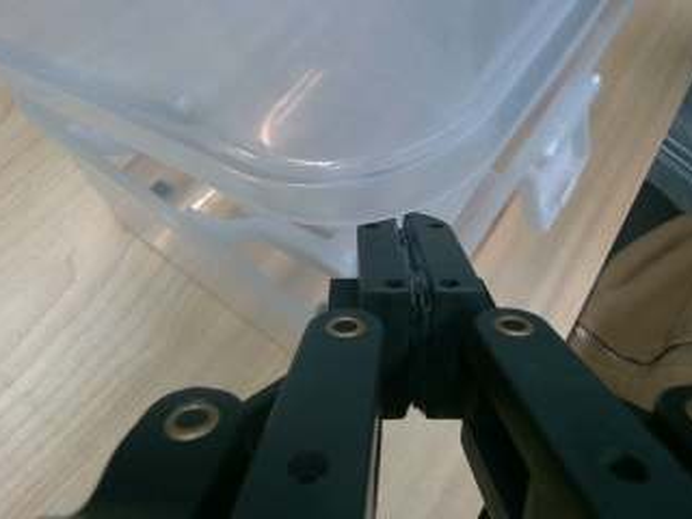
### Is the surface at 403,336 further away from the camera than the surface at 42,485?
no

### Is the surface at 448,329 further away from the camera than the surface at 171,323?
no

### Is the surface at 504,409 further away from the camera than the surface at 113,254?
no

### Compute the depth of the surface at 357,312 in camera coordinates.
8.2 centimetres

### How far does the surface at 448,329 sit from the surface at 171,323?
20.3 centimetres

### Please give distance of the surface at 504,409 from the surface at 113,254.
24.9 centimetres

